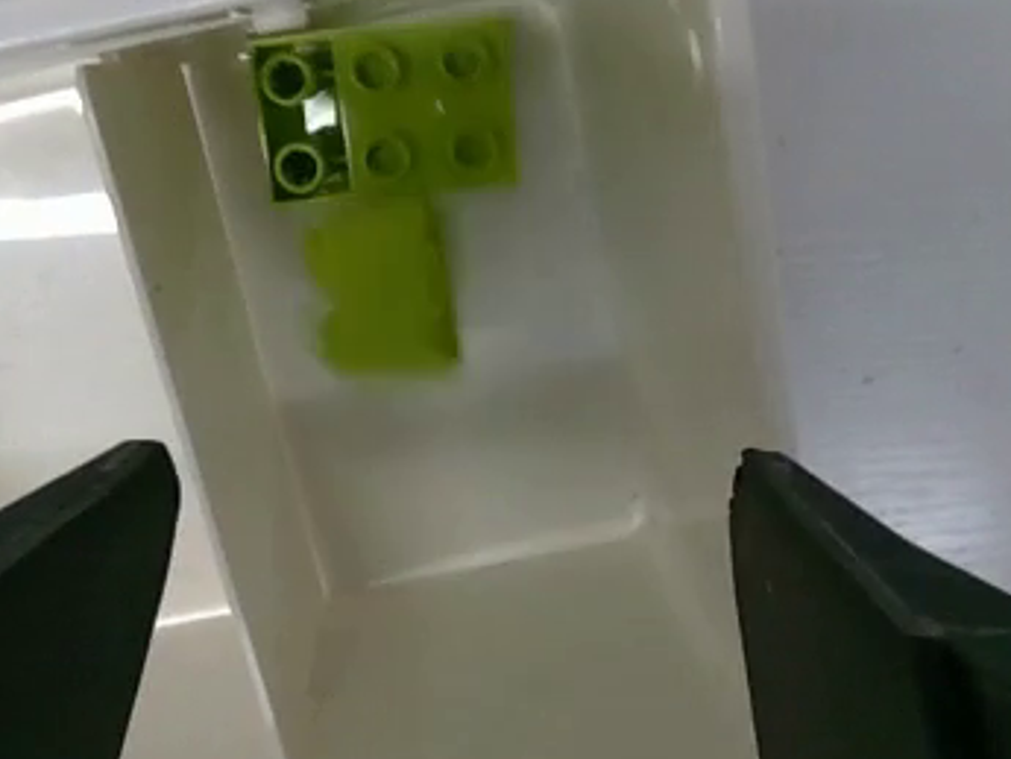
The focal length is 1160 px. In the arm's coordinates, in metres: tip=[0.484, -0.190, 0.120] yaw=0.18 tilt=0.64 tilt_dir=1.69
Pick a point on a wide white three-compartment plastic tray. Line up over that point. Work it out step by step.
Wide white three-compartment plastic tray: at (742, 218)
Going straight down, the gripper lands at: (434, 332)
Offset right in the image ≈ 0.039 m
Offset up in the image ≈ 0.032 m
Image right, in the arm's axes = (cos(yaw), sin(yaw)) = (cos(0.18), sin(0.18)) = (0.984, 0.179)
Image up, in the arm's axes = (-sin(yaw), cos(yaw)) = (-0.179, 0.984)
Move = offset right × image right + offset up × image up = 0.039 × (0.984, 0.179) + 0.032 × (-0.179, 0.984) = (0.033, 0.038) m
New position = tip + move = (0.484, -0.190) + (0.033, 0.038) = (0.517, -0.152) m
Distance to move = √(0.033² + 0.038²) = 0.050 m
Already lined up (within 0.02 m)? 0.050 ≥ 0.02, so no
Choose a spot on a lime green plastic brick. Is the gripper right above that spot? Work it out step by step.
Lime green plastic brick: at (388, 115)
Going straight down, the gripper lands at: (434, 332)
Offset right in the image ≈ -0.009 m
Offset up in the image ≈ 0.041 m
Image right, in the arm's axes = (cos(yaw), sin(yaw)) = (cos(0.18), sin(0.18)) = (0.984, 0.179)
Image up, in the arm's axes = (-sin(yaw), cos(yaw)) = (-0.179, 0.984)
Move = offset right × image right + offset up × image up = -0.009 × (0.984, 0.179) + 0.041 × (-0.179, 0.984) = (-0.016, 0.039) m
New position = tip + move = (0.484, -0.190) + (-0.016, 0.039) = (0.468, -0.151) m
Distance to move = √((-0.016)² + 0.039²) = 0.042 m
Lined up (within 0.02 m)? 0.042 ≥ 0.02, so no
